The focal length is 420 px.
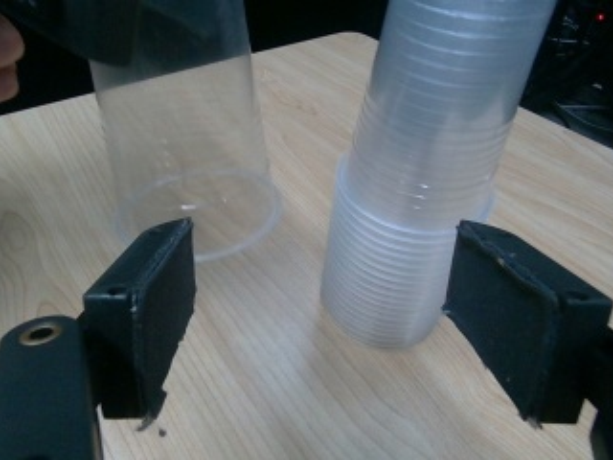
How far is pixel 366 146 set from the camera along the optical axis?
0.170m

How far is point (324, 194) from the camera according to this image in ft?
1.073

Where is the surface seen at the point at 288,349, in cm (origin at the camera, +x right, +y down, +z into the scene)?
(-1.0, 6.6, 22.9)

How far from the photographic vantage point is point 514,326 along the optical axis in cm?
8.0

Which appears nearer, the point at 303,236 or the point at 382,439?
the point at 382,439

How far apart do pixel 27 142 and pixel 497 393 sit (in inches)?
15.77

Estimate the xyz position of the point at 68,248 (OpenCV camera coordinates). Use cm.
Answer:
(-16.0, 1.2, 26.8)

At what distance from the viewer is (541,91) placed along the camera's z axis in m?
1.540

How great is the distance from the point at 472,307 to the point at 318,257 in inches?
7.35

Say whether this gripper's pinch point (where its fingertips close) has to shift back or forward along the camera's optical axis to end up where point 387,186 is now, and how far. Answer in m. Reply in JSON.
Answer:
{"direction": "forward", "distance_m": 0.056}

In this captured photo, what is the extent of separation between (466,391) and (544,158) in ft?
0.848

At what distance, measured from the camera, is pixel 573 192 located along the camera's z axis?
1.151ft

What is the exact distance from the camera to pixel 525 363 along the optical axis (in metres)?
0.077

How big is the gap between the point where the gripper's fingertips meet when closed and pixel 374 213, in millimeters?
71

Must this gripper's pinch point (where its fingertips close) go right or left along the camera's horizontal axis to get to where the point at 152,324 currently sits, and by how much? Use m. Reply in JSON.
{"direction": "left", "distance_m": 0.029}

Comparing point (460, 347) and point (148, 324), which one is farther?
point (460, 347)

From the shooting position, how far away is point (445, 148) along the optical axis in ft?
0.499

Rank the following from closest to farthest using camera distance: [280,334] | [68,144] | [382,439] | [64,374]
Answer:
[64,374] < [382,439] < [280,334] < [68,144]

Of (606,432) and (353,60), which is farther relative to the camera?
(353,60)

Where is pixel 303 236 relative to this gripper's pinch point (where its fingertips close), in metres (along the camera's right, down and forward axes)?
(-0.004, -0.002, 0.180)

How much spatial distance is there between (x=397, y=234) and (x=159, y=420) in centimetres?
14.2

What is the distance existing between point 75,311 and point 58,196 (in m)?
0.114

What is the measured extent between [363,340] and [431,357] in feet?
0.128

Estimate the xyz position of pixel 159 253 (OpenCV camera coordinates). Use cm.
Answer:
(-2.9, 0.5, 8.0)

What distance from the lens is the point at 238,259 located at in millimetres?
273

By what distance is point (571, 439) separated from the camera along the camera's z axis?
207 millimetres

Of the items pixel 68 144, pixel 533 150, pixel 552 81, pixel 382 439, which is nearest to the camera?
pixel 382 439
